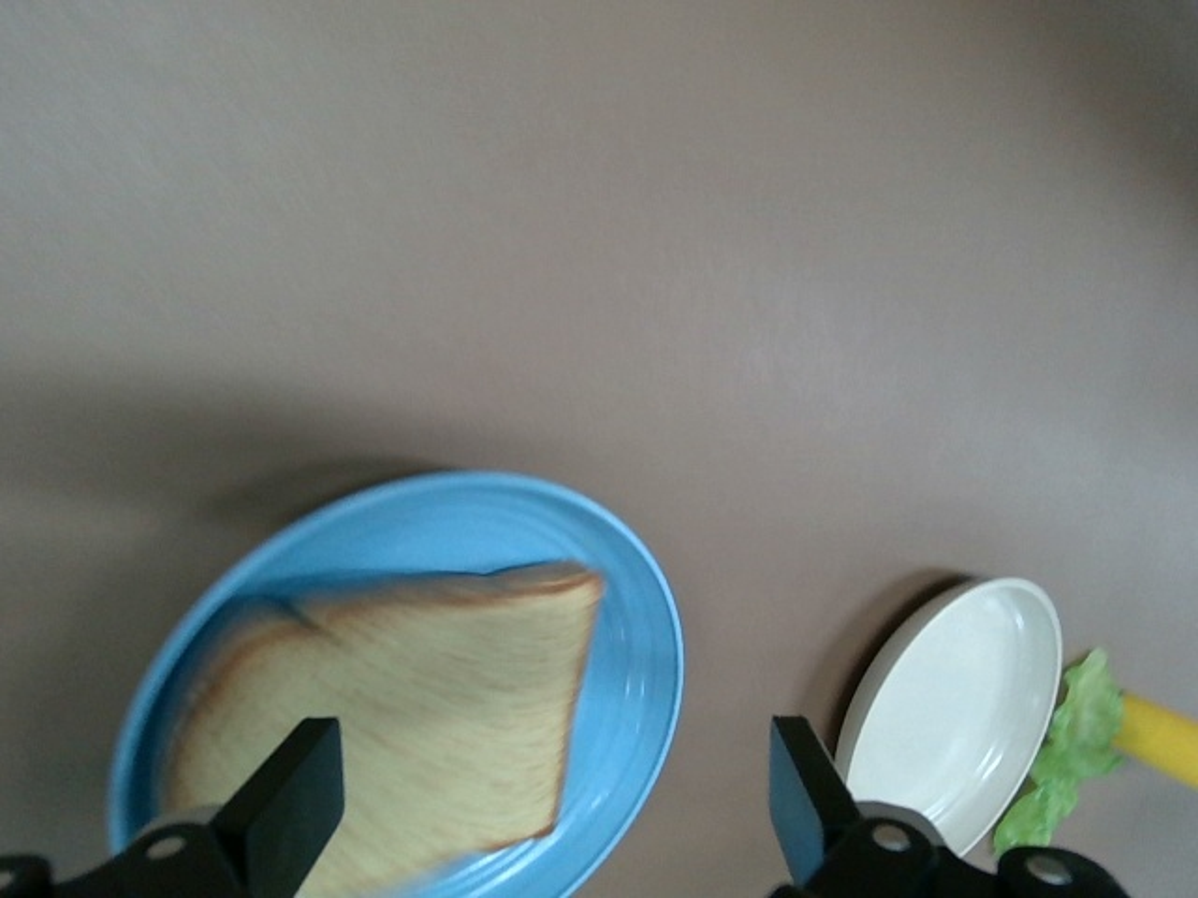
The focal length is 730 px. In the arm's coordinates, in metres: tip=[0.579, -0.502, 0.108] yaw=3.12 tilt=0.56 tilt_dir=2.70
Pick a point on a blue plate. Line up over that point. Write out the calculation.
Blue plate: at (480, 522)
Where the gripper would land: (423, 558)
Offset right in the image ~ 0.021 m
Offset up in the image ~ 0.009 m
Image right, in the arm's axes = (cos(yaw), sin(yaw)) = (cos(3.12), sin(3.12)) = (-1.000, 0.022)
Image up, in the arm's axes = (-sin(yaw), cos(yaw)) = (-0.022, -1.000)
Move = offset right * image right + offset up * image up = 0.021 * (-1.000, 0.022) + 0.009 * (-0.022, -1.000) = (-0.021, -0.009) m
Target = tip + move = (0.579, -0.502) + (-0.021, -0.009) = (0.558, -0.511) m
Length of the move = sqrt((-0.021)**2 + (-0.009)**2) = 0.023 m
Lined up to begin with (within 0.02 m)? 0.023 >= 0.02, so no
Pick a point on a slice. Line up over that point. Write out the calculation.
Slice: at (446, 674)
Where the gripper would land: (423, 558)
Offset right in the image ~ -0.001 m
Offset up in the image ~ -0.037 m
Image right, in the arm's axes = (cos(yaw), sin(yaw)) = (cos(3.12), sin(3.12)) = (-1.000, 0.022)
Image up, in the arm's axes = (-sin(yaw), cos(yaw)) = (-0.022, -1.000)
Move = offset right * image right + offset up * image up = -0.001 * (-1.000, 0.022) + (-0.037) * (-0.022, -1.000) = (0.002, 0.037) m
Target = tip + move = (0.579, -0.502) + (0.002, 0.037) = (0.581, -0.465) m
Length of the move = sqrt(0.002**2 + 0.037**2) = 0.037 m
Lined up to begin with (within 0.02 m)? 0.037 >= 0.02, so no
